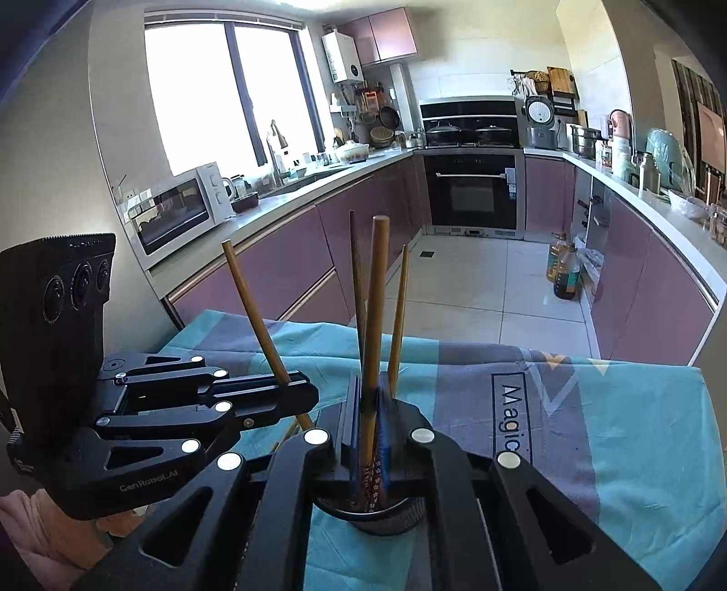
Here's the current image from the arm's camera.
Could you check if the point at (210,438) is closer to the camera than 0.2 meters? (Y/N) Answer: Y
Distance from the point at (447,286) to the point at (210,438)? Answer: around 1.73 meters
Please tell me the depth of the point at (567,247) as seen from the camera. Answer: around 1.28 meters
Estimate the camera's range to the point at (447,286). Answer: around 1.70 meters
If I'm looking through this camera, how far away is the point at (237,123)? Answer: around 1.28 meters
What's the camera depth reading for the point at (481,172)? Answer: around 1.83 meters
